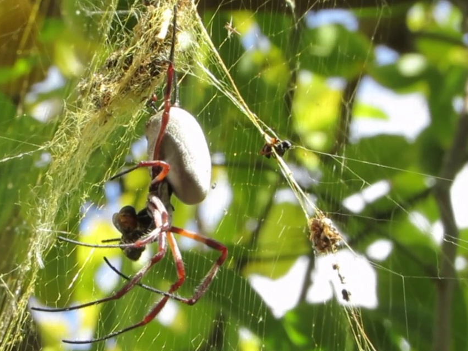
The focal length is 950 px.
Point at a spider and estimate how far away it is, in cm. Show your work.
Pixel: (154, 221)
Opposite edges: (131, 329), (176, 9)
Size in the image = sqrt((176 - 131)^2 + (329 - 9)^2) = 323 px
Real size ≈ 6.7 cm
Distance from the camera = focal length * real size / size in the image = 950 * 6.7 / 323 = 19.7 cm
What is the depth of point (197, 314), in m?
0.25
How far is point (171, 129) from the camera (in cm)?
19.1
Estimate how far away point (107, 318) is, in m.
0.23
